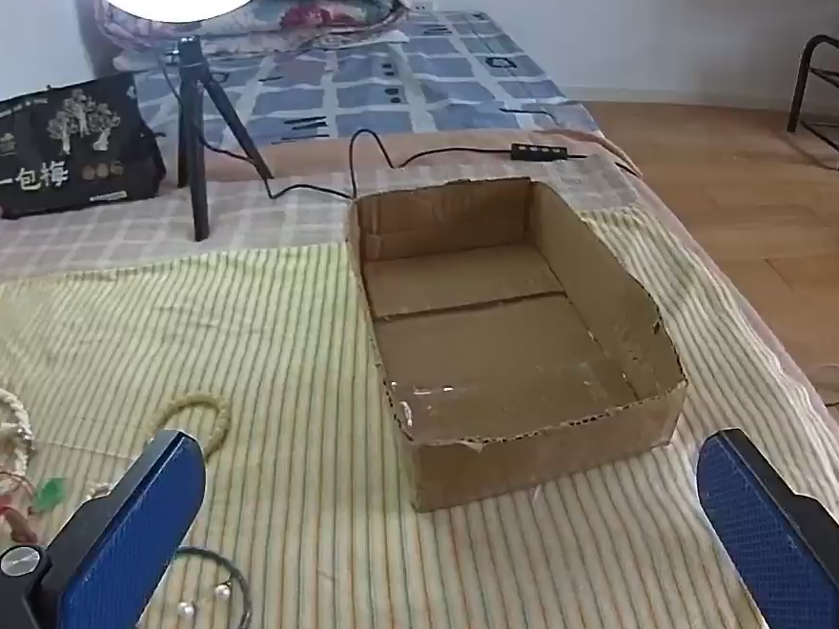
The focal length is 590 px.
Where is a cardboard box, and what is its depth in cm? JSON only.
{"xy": [529, 363], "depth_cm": 40.1}
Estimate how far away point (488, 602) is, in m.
0.260
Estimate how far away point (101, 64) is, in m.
1.160
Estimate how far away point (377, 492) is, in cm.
31.9
